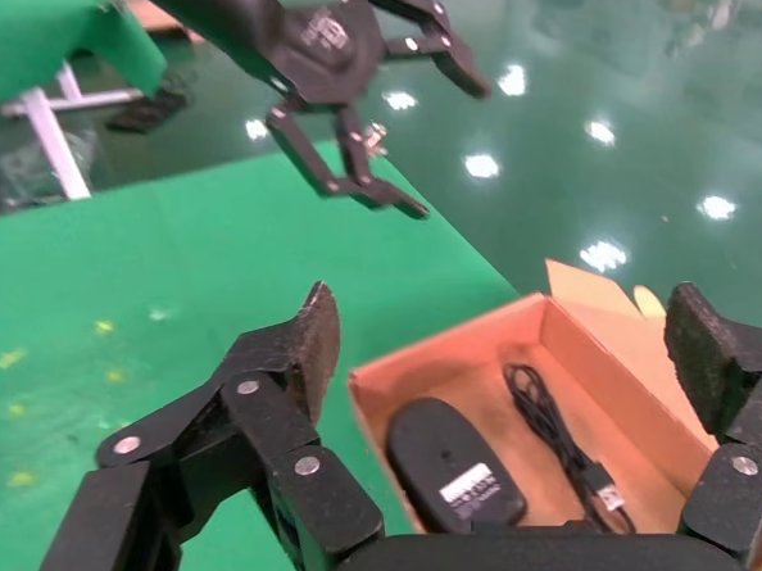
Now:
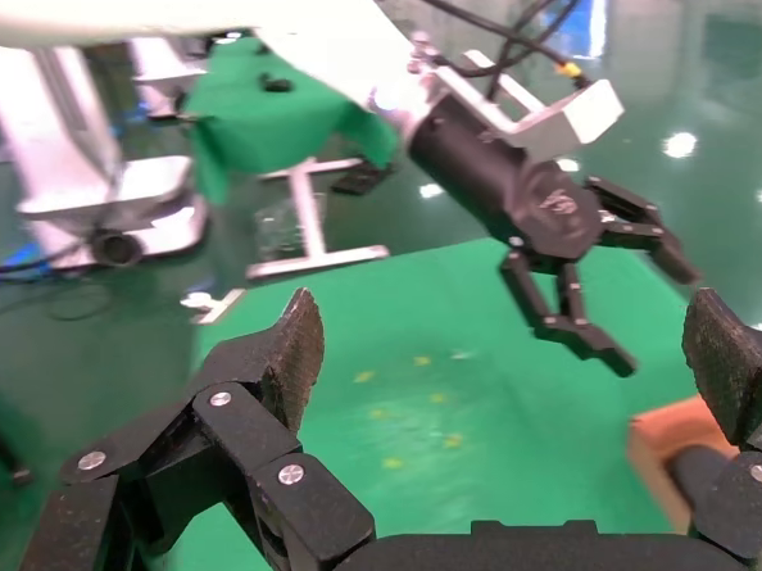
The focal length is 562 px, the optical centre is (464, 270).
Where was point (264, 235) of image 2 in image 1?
[11, 185]
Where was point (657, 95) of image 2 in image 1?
[489, 21]
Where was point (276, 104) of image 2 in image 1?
out of view
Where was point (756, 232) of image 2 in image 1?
[579, 161]
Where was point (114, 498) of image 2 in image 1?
on the gripper
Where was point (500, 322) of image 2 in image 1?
[224, 268]
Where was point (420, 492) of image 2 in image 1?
[55, 514]
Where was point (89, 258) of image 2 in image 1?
out of view
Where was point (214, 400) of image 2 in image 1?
on the gripper
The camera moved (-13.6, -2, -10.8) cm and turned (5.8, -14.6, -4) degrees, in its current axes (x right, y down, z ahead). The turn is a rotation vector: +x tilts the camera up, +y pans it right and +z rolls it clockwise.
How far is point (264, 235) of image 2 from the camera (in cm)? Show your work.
In image 1: (11, 185)
Lens distortion: small
Without the rotation = (11, 185) rotated by (-5.8, 14.6, 4) degrees = (218, 229)
Shift in x = 218 - 264 = -46 px
Pixels from centre = 218 - 464 = -246 px
Depth = (focal length * move right - pixels from centre * move ahead) / shift = (562 * (-13.6) - (-246) * (-10.8)) / (-46) = (-7643.2 - 2656.8) / (-46) = -10300 / (-46) = 223.9 cm
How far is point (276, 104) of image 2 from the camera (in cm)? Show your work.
In image 1: out of view, so can't triangulate
Depth by eye ≈ 169.7 cm
